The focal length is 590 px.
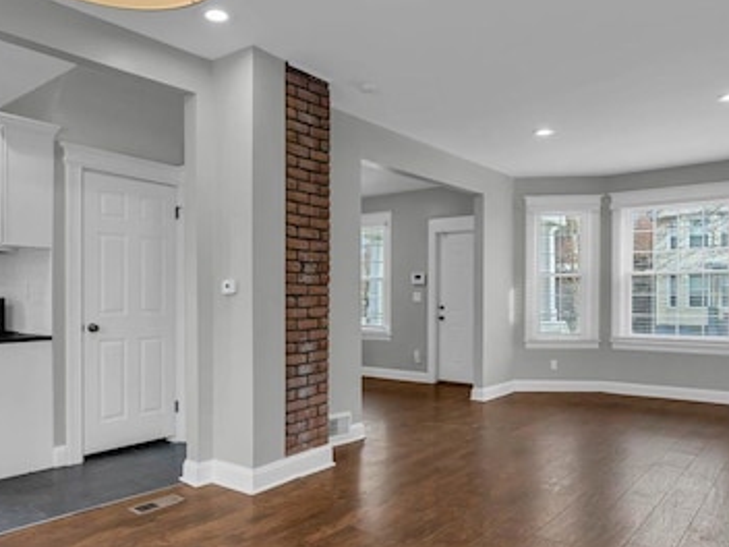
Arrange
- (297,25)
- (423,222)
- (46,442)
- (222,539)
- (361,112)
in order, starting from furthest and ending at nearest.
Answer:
(423,222) → (361,112) → (46,442) → (297,25) → (222,539)

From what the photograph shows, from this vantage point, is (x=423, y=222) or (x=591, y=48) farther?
(x=423, y=222)

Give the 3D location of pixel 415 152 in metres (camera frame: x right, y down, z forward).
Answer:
(0.47, -1.11, 5.57)

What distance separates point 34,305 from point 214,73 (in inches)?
81.4

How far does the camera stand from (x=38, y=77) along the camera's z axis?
4237mm

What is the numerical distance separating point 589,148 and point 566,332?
2.35 m

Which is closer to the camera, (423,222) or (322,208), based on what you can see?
(322,208)

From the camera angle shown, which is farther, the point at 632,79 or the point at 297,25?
the point at 632,79

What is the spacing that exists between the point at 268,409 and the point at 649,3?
2.99 meters

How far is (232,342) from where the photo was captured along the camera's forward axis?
3560 mm

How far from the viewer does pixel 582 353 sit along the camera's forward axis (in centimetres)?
711

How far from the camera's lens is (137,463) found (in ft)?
13.4

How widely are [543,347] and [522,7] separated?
4.86 m

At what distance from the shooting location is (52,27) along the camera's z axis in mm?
2988

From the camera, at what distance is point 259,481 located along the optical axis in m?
3.45

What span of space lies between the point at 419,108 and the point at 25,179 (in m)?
2.83

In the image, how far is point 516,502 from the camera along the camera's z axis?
3.28 metres

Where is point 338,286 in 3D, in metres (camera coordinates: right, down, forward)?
(-0.20, 0.11, 4.61)

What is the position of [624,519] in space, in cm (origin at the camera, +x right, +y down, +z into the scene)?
(136, 129, 303)

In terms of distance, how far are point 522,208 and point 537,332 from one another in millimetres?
1527

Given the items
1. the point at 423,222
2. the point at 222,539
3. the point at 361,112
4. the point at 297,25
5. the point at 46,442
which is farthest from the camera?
the point at 423,222

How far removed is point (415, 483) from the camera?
11.8ft

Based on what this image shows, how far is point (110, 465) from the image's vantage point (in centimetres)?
405
